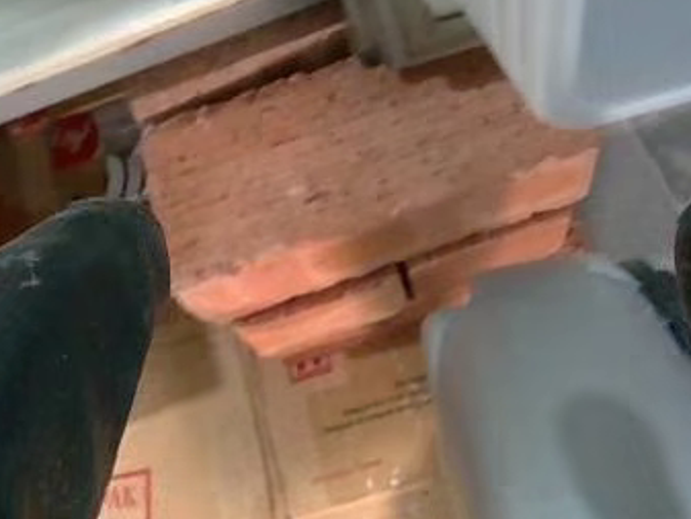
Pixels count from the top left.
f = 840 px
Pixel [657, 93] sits 260 millimeters from the camera.
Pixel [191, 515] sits 570 millimeters from the camera.
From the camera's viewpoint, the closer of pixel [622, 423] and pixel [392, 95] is pixel [622, 423].
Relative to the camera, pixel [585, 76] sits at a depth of 262 millimeters.
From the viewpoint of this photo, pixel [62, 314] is 72 millimeters away.
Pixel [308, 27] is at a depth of 411 millimeters.
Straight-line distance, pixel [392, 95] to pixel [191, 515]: 325 millimeters.
